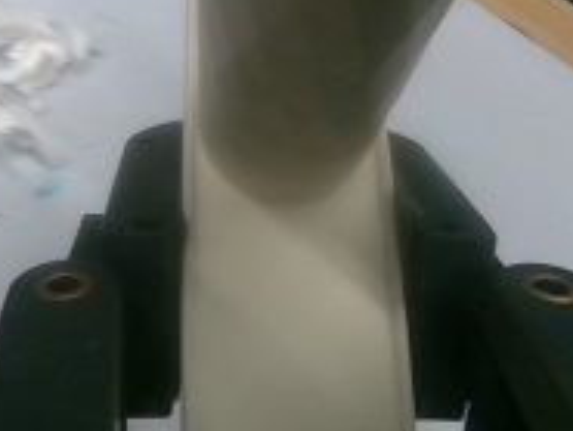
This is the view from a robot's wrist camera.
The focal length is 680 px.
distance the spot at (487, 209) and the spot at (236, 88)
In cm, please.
About 24.4 cm apart.
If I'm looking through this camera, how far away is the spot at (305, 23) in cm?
6.7 cm or so.
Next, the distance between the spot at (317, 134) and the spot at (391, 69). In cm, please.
Roughly 1.3 cm in a straight line.
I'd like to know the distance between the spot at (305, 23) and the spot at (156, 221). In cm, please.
roughly 3.0 cm
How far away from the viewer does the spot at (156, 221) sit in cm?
About 8.1 cm.
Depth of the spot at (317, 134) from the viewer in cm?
Somewhere near 8.4 cm.
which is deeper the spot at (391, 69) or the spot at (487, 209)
That's the spot at (487, 209).
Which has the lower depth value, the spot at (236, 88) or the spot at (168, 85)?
Should be the spot at (236, 88).
